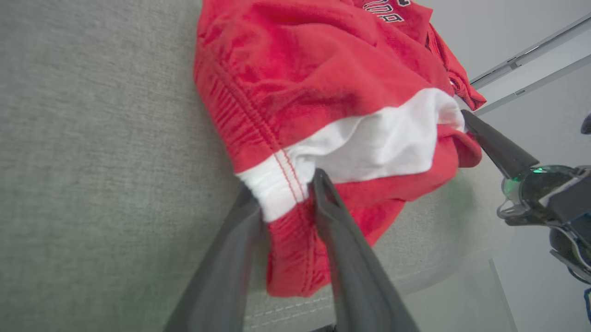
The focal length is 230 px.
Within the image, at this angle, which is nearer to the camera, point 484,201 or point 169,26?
point 169,26

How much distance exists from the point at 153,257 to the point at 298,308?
77 millimetres

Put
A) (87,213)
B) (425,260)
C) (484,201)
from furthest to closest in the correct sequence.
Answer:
(484,201) > (425,260) > (87,213)

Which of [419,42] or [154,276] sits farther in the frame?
[419,42]

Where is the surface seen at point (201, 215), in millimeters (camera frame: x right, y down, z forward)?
(-44, 26, 105)

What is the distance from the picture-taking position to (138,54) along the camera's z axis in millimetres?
108

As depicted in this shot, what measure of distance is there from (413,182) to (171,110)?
0.143 metres

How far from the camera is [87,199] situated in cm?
8.3

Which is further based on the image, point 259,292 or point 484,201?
point 484,201

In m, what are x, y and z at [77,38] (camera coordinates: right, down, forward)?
(-0.096, -0.053, 0.095)

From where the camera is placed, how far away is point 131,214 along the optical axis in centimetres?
9.0

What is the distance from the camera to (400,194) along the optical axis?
0.460 feet

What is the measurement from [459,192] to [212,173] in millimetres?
303

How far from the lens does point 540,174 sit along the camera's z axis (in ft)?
0.593

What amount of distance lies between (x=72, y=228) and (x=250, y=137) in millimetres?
72

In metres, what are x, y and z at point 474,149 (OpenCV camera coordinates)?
(0.160, -0.008, 0.199)

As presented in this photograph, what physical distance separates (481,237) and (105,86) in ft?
1.296

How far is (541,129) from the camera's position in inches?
32.82

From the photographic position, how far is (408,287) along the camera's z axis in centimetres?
18.1

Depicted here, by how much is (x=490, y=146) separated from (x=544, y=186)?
0.179ft

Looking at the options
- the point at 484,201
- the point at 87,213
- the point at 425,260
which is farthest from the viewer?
the point at 484,201

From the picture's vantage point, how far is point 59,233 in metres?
0.076

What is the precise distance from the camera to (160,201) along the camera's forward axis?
9.7 cm
